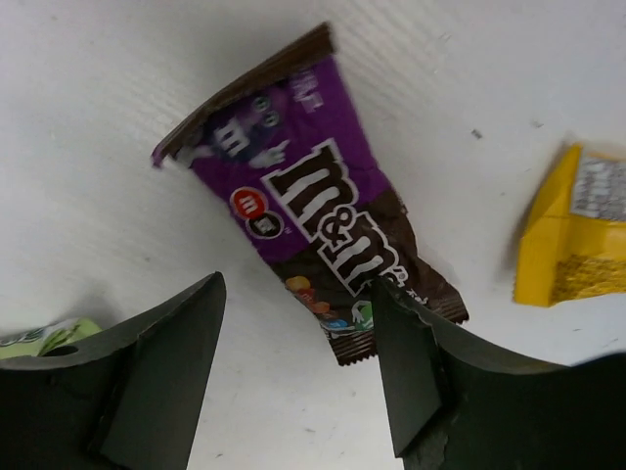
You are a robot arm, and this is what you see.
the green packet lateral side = left
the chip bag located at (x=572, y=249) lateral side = right
